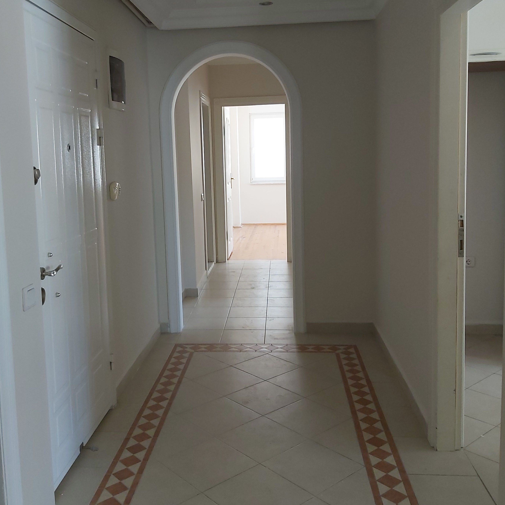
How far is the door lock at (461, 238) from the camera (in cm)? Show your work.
Opposite edges: (461, 214), (461, 257)
Real size ~ 19.4 cm
Size in pixels = 257 - 214 = 43 px
Focal length ~ 560 px
Distance from the camera = focal length * real size / size in pixels = 560 * 19.4 / 43 = 252.7 cm
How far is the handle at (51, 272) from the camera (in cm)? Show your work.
Opposite edges: (40, 272), (62, 268)
Real size ~ 9.5 cm
Size in pixels = sqrt((62 - 40)**2 + (272 - 268)**2) = 22 px
Distance from the camera = focal length * real size / size in pixels = 560 * 9.5 / 22 = 241.8 cm
